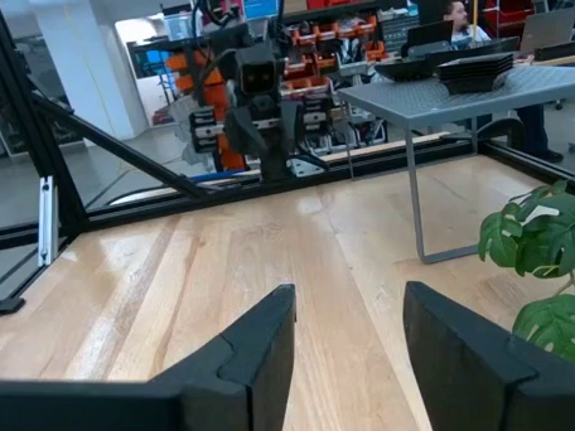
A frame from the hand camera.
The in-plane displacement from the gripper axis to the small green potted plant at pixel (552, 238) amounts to 0.159 m to the right and 0.048 m down.
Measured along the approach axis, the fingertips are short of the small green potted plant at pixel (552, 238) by 0.160 m.
